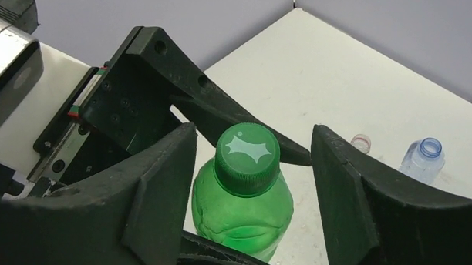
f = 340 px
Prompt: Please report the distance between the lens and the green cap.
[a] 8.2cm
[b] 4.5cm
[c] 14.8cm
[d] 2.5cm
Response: [c] 14.8cm

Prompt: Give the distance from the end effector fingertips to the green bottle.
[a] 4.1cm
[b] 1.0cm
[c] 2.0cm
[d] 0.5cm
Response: [a] 4.1cm

